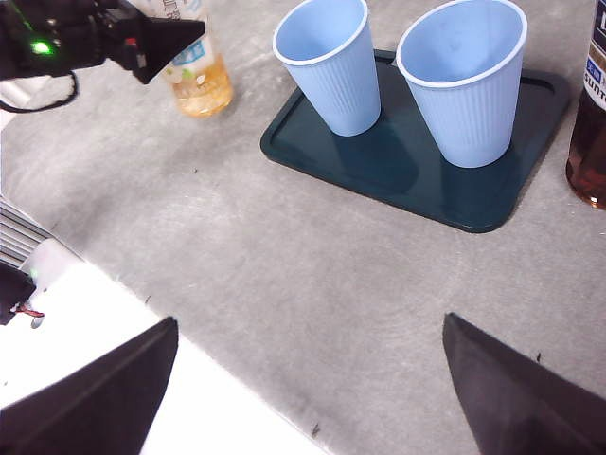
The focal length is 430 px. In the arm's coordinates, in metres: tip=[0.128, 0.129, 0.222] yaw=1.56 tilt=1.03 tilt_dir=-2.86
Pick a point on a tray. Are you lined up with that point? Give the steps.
Tray: at (380, 161)
Spot straight below the gripper: (444, 433)
Offset right in the picture ≈ -0.017 m
Offset up in the picture ≈ 0.228 m
Picture right, in the arm's axes = (cos(yaw), sin(yaw)) = (cos(1.56), sin(1.56)) = (0.011, 1.000)
Picture up, in the arm's axes = (-sin(yaw), cos(yaw)) = (-1.000, 0.011)
Move = offset right × picture right + offset up × picture up = -0.017 × (0.011, 1.000) + 0.228 × (-1.000, 0.011) = (-0.228, -0.014) m
Goal = tip + move = (0.128, 0.129) + (-0.228, -0.014) = (-0.100, 0.115) m
Distance to move = √((-0.228)² + (-0.014)²) = 0.228 m
Lined up (within 0.02 m)? 0.228 ≥ 0.02, so no
